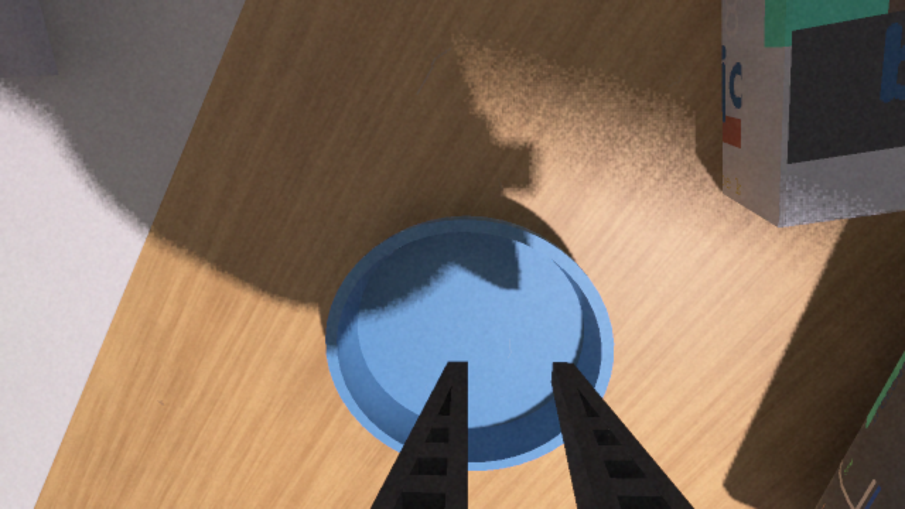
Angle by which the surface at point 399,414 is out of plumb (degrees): 17°
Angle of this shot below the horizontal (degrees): 69°
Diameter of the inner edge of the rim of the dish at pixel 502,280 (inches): 2.8 inches
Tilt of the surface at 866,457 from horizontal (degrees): 72°
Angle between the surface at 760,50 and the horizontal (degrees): 90°
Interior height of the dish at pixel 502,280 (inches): 0.5 inches
